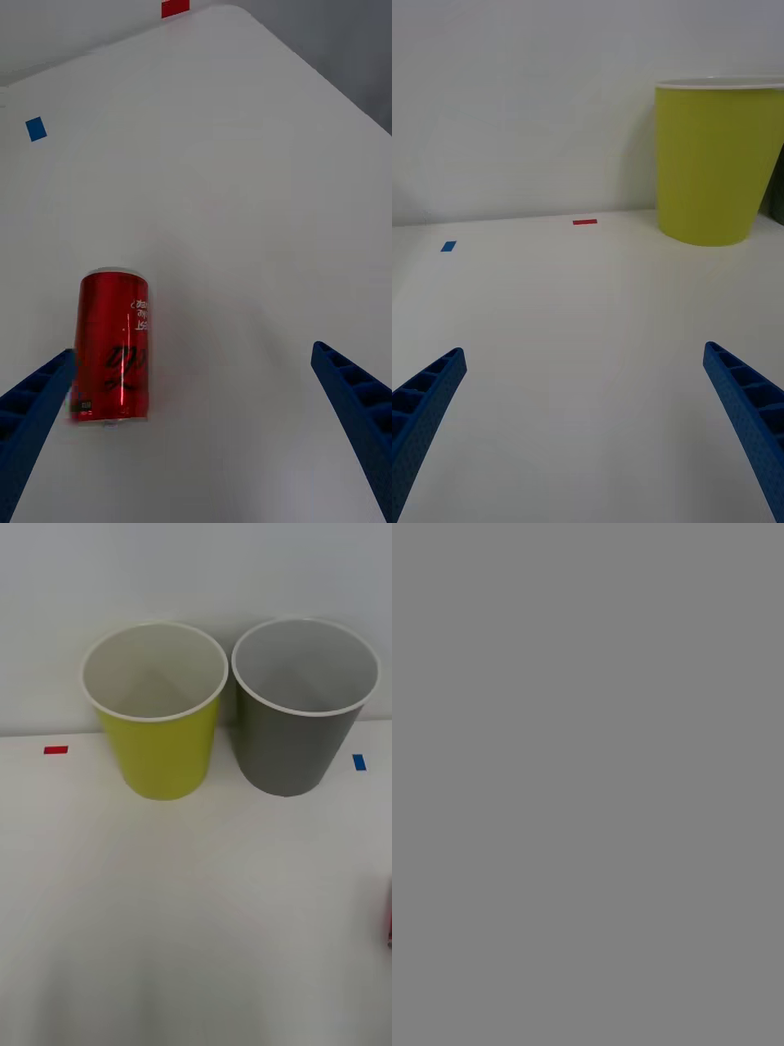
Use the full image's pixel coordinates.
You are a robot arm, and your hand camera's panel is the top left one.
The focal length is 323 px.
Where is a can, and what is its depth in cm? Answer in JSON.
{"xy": [112, 347], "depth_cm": 21.1}
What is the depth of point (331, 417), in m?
0.226
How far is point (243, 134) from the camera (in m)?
0.349
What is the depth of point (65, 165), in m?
0.349
